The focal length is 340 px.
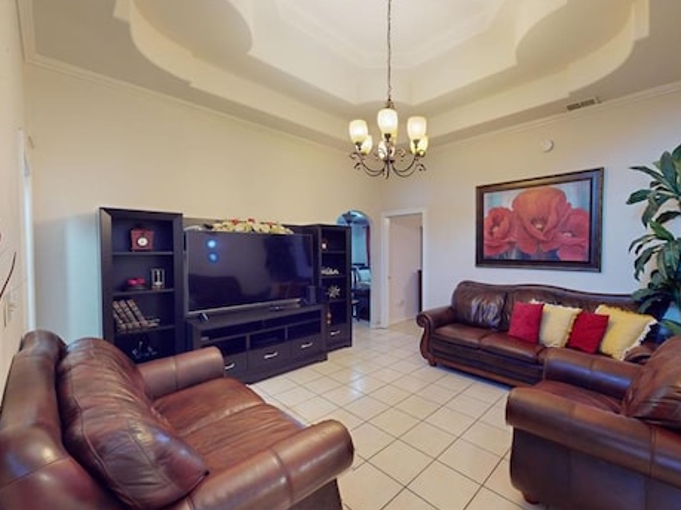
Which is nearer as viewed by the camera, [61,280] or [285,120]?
[61,280]

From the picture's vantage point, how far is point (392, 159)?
2.93 m

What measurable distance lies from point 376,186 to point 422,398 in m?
3.53

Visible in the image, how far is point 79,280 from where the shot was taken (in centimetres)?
319

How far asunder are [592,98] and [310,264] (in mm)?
3567

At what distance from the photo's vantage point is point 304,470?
1268 millimetres

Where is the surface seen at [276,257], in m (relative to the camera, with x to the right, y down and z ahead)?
(-0.70, 0.03, 4.02)

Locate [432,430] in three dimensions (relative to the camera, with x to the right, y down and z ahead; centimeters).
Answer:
(71, 132, 246)

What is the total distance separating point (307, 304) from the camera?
13.8 feet

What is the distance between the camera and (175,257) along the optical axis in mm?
3370

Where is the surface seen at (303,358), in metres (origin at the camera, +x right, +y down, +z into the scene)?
(-0.39, 1.19, 3.94)

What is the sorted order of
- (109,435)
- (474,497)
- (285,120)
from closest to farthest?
1. (109,435)
2. (474,497)
3. (285,120)

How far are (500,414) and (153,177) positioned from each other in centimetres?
386

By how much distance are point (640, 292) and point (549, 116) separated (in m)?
2.15

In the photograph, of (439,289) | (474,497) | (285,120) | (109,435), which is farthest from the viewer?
(439,289)

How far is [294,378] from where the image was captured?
3598mm

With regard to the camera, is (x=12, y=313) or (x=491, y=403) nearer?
(x=12, y=313)

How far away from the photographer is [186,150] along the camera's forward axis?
3737 millimetres

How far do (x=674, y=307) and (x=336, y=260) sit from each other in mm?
3758

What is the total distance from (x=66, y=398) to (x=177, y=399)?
3.05 ft

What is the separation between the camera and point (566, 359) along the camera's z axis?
6.92ft

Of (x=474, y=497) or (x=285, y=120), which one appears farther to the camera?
(x=285, y=120)

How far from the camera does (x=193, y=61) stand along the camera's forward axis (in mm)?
3370
